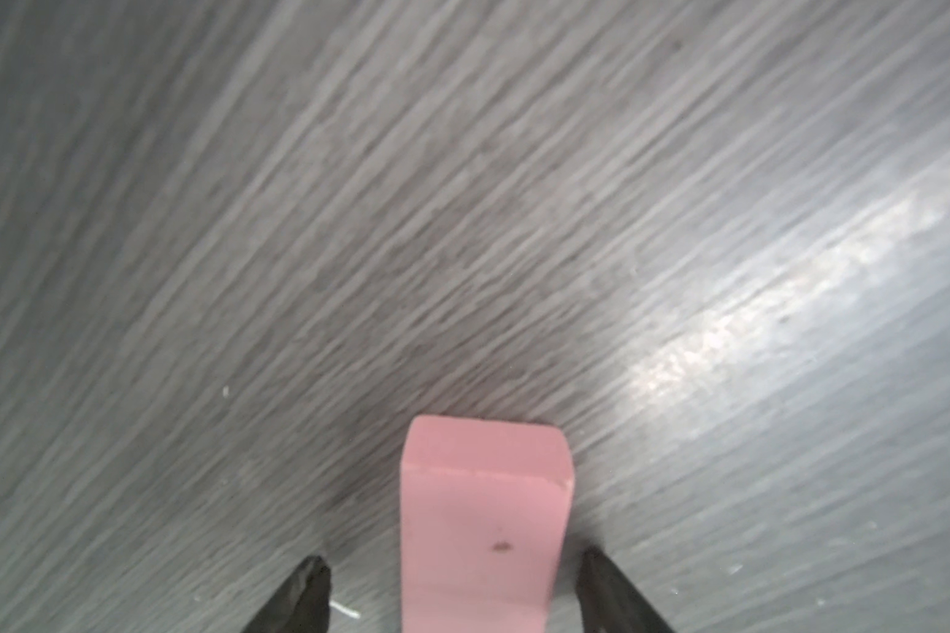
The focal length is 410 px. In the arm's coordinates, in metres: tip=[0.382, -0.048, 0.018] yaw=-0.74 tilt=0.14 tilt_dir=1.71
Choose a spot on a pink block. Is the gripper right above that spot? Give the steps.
Pink block: pixel (482, 555)
Where the gripper would land: (448, 582)
Error right in the image ≈ 0.008 m
Error up in the image ≈ 0.026 m
Image right, in the arm's axes = (cos(yaw), sin(yaw)) = (cos(-0.74), sin(-0.74)) = (0.738, -0.674)
Image up, in the arm's axes = (-sin(yaw), cos(yaw)) = (0.674, 0.738)
Move = error right × image right + error up × image up = 0.008 × (0.738, -0.674) + 0.026 × (0.674, 0.738) = (0.023, 0.014) m
Target = tip + move = (0.382, -0.048) + (0.023, 0.014) = (0.405, -0.034) m
Distance to move = √(0.023² + 0.014²) = 0.027 m
Lined up (within 0.02 m)? 0.027 ≥ 0.02, so no
